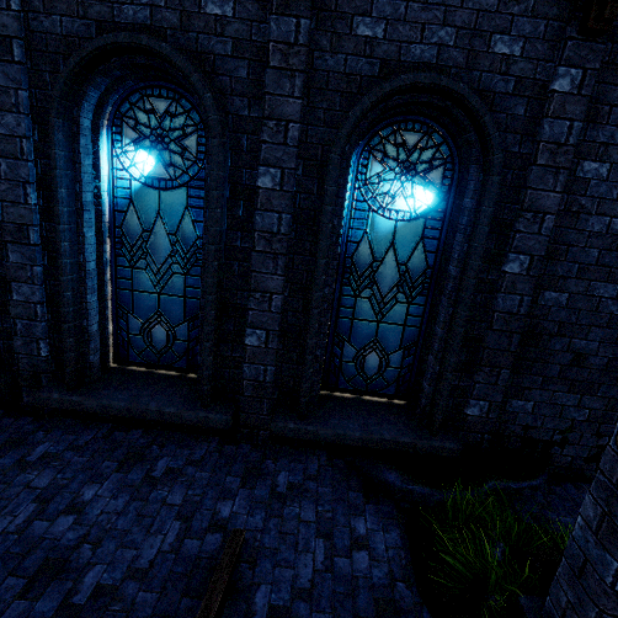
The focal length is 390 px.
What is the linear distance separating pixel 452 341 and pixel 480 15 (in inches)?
136

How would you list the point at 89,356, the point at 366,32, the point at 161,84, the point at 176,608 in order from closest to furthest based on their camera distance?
the point at 176,608, the point at 366,32, the point at 161,84, the point at 89,356

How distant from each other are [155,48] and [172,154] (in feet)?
3.82

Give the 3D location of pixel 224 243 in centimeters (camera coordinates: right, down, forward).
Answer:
(-100, -80, 476)

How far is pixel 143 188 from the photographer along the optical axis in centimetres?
502

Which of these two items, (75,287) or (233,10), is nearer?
(233,10)

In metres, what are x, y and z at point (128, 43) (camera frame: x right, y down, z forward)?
(-1.80, -2.66, 3.98)

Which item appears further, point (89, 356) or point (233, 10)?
point (89, 356)

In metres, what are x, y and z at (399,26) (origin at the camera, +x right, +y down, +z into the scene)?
(0.94, -2.91, 4.00)

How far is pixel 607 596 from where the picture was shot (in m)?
2.51

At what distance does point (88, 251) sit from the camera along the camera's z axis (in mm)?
4859

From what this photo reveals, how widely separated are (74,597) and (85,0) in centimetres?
564

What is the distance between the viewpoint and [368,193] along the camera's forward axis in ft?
16.0

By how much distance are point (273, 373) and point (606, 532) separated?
362 cm

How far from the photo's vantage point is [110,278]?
17.7 feet

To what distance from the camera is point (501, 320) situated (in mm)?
4773

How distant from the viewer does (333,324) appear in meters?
5.40

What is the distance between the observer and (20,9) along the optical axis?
4.14 meters

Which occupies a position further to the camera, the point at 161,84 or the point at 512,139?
the point at 161,84

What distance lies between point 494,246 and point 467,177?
0.89m

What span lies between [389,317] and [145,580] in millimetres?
3857

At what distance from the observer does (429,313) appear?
5274 mm

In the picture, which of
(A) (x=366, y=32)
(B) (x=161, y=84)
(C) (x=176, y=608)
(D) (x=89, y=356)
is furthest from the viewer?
(D) (x=89, y=356)
